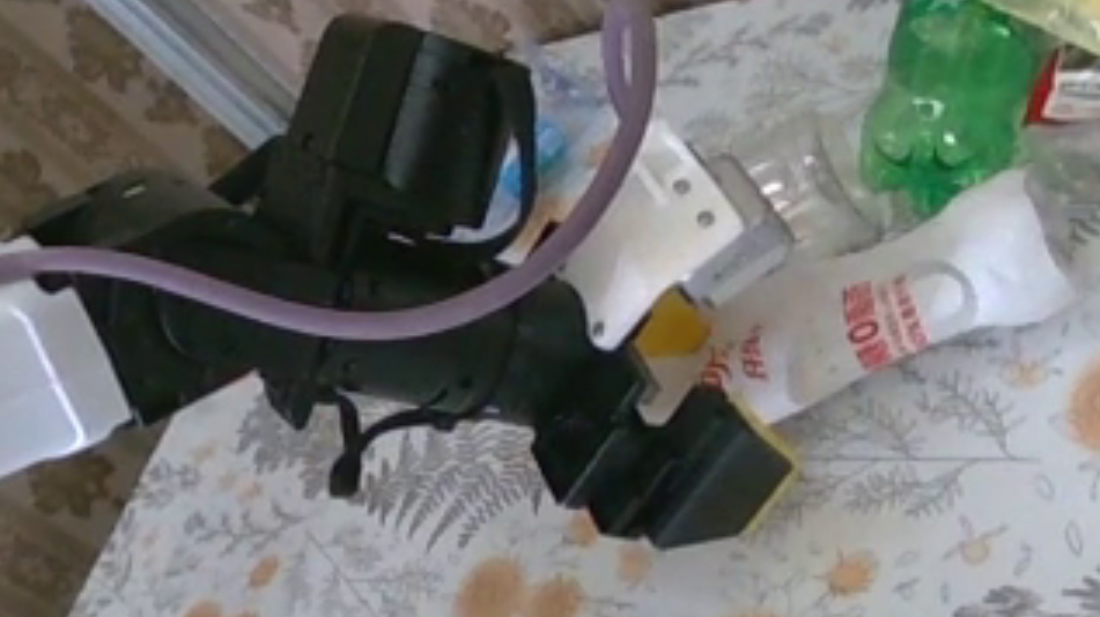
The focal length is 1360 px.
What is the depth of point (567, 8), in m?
0.865
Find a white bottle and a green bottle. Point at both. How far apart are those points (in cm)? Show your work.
White bottle: pixel (813, 327), depth ≈ 53.7 cm
Green bottle: pixel (942, 123), depth ≈ 55.3 cm
Offset across the image ≈ 10.2 cm
Depth offset = 55.3 − 53.7 = 1.6 cm
Straight-line distance = √(offset across the image² + depth offset²) = √(10.2² + 1.6²) = 10.3 cm
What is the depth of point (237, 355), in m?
0.422
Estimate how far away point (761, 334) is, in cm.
55.3
